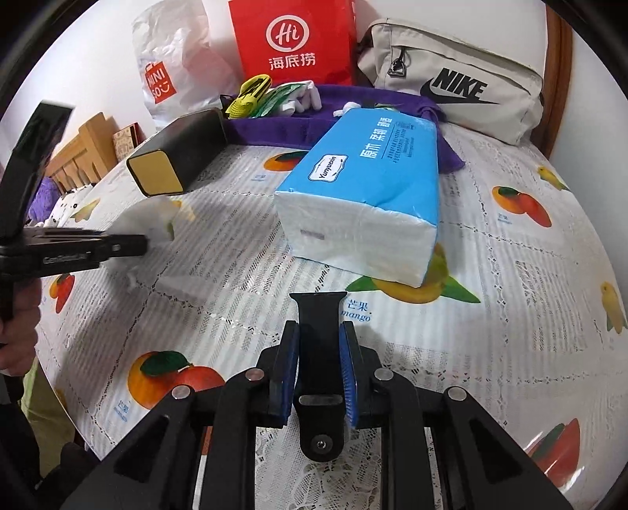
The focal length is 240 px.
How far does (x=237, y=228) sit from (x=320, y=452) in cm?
16.9

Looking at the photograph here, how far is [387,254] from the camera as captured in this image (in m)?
0.129

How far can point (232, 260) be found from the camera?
167mm

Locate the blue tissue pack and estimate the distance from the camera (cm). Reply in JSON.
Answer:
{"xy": [369, 188], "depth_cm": 11.5}

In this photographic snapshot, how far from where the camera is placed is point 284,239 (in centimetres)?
17.7

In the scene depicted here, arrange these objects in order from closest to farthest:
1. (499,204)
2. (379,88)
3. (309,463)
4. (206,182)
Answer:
(309,463)
(499,204)
(206,182)
(379,88)

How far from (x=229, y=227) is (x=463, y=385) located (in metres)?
0.202

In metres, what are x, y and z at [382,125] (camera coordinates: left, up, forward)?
(-0.049, 0.110, 0.161)

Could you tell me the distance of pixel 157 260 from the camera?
0.575ft

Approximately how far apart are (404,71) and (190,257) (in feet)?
1.365

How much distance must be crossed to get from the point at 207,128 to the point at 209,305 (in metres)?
0.229

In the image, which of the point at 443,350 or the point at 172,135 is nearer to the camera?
the point at 443,350

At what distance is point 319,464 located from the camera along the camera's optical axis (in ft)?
0.288

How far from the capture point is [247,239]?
180 millimetres

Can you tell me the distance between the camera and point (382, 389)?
7.2cm

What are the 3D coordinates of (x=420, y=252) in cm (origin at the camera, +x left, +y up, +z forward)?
(-5.3, 0.8, 11.8)

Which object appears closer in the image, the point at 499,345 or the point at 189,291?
the point at 499,345

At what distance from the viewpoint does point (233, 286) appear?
0.502 feet

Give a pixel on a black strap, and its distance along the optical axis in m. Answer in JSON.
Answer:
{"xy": [320, 334], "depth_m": 0.125}
